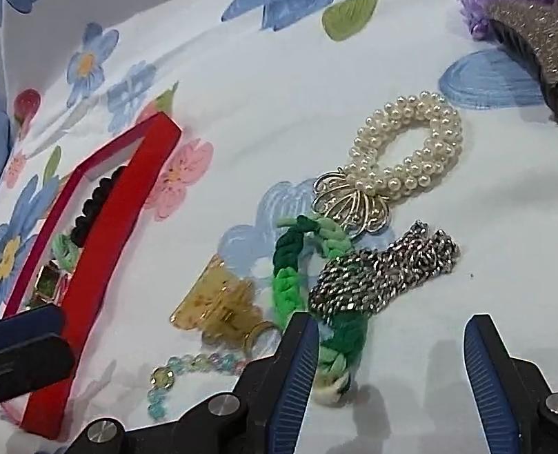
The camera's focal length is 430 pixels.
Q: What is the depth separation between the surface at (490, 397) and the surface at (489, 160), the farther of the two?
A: My estimate is 2.9 inches.
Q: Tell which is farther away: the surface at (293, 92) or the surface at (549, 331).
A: The surface at (293, 92).
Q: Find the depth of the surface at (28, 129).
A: It's about 26.5 inches away.
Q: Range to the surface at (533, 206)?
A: I'd estimate 5.3 inches.
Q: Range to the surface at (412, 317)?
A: Close to 5.6 inches.
